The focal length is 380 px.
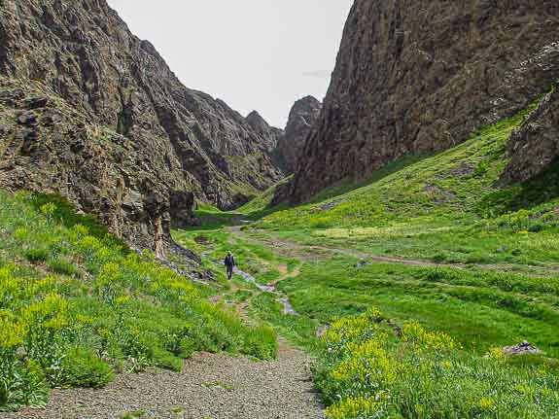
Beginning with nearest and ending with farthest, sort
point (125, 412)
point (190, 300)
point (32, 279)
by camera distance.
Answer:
point (125, 412) → point (32, 279) → point (190, 300)

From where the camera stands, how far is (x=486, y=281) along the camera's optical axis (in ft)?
72.7

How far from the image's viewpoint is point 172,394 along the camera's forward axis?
28.3ft

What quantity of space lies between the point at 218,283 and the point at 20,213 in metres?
15.9

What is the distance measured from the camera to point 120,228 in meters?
26.6

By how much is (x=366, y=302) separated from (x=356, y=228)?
3579cm

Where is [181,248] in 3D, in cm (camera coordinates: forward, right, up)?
(3760, -948, -380)

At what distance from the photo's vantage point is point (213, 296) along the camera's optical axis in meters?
25.5

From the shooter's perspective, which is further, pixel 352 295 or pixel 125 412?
pixel 352 295

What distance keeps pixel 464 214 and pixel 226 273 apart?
32.7 metres

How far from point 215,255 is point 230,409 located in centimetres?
4279

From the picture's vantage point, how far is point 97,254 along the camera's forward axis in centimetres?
1567

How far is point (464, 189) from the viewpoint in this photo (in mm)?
56876

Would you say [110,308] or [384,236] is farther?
[384,236]

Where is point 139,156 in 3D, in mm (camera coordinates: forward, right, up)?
(41345, -14790, 5684)

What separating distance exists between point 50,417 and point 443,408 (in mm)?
6692

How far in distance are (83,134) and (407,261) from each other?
26.9 m

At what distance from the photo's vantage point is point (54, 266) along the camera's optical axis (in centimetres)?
1316

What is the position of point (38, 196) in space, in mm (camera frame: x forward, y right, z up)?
(19223, -11666, 610)

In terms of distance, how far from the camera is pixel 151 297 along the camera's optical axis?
14382 mm

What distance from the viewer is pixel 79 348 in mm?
8291

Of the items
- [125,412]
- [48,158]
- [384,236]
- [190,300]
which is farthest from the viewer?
[384,236]

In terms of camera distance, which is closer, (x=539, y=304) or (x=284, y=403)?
(x=284, y=403)
